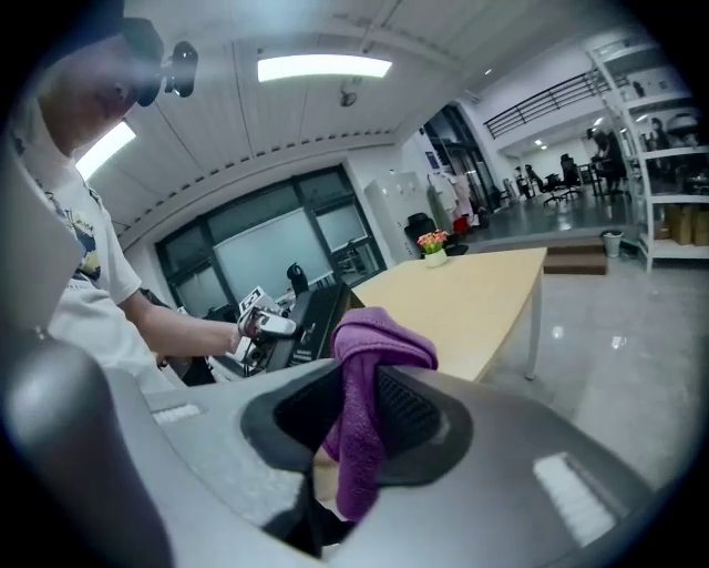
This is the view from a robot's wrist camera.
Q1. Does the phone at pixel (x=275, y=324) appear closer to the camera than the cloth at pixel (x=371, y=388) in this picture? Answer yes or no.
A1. No.

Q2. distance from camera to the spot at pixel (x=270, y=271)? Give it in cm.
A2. 240.4cm.

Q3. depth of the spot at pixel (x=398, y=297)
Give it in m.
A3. 0.727m.

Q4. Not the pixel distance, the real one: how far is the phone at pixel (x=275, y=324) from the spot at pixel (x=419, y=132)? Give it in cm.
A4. 469.2cm.

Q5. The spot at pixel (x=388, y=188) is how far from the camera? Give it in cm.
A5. 226.8cm.

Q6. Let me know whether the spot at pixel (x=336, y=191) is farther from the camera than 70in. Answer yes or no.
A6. Yes.

